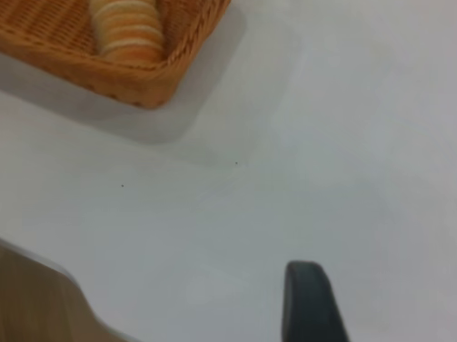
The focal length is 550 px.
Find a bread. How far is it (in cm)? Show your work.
Pixel: (124, 14)
Endpoints: (91, 19), (155, 6)
Apparent size = √((155 − 91)² + (19 − 6)²) = 65 px
Physical size ≈ 6.1 cm
Distance from the camera = focal length × physical size ÷ apparent size = 550 × 6.1 ÷ 65 = 51.6 cm
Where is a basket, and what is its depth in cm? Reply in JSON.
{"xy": [43, 43], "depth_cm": 44.5}
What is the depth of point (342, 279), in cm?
44.1
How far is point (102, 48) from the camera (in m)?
0.502
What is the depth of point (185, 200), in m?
0.471
